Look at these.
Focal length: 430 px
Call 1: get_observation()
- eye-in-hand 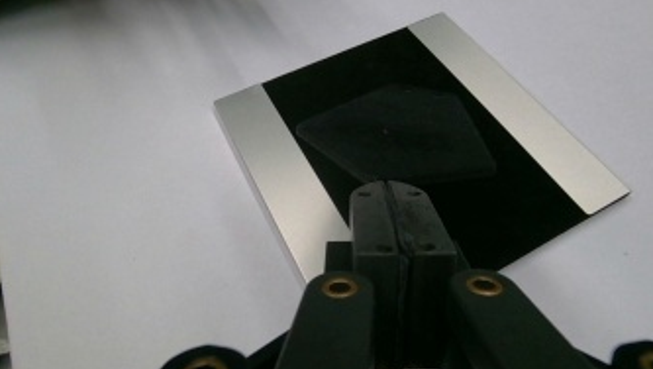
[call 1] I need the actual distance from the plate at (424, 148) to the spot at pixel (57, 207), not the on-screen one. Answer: Roughly 7.3 in
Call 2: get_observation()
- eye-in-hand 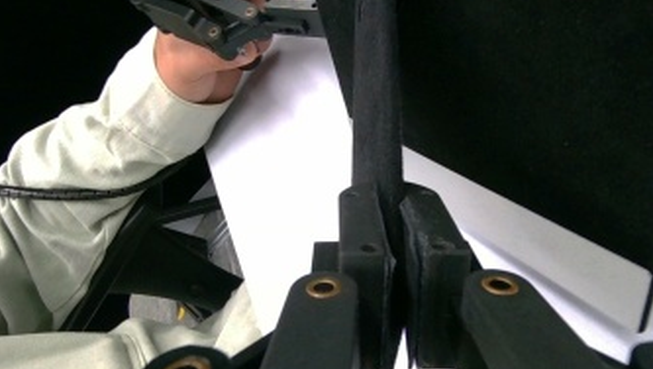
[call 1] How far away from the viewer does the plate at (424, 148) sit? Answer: Roughly 8.6 in
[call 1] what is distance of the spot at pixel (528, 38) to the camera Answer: Roughly 10.3 in
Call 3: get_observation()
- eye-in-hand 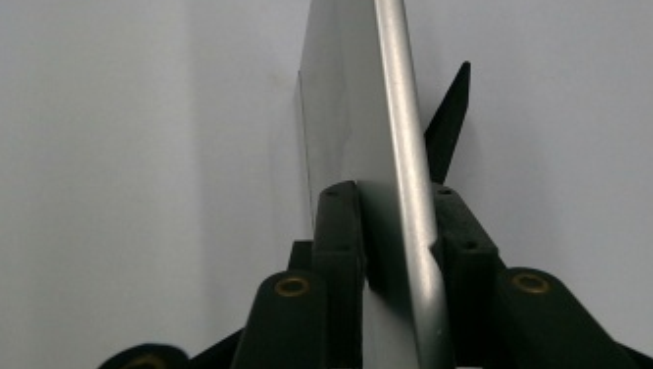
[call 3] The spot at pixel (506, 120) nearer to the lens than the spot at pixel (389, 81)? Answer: No
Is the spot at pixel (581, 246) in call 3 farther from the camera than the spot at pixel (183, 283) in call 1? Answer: Yes
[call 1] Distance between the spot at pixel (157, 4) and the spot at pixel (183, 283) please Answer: Roughly 8.0 in
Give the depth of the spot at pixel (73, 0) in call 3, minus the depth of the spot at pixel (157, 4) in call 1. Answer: -2.0 in
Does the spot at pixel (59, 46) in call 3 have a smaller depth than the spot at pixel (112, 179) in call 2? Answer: Yes
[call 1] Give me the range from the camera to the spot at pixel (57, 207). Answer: Roughly 8.5 in
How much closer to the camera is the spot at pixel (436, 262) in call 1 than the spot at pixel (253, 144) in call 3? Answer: 6.1 in
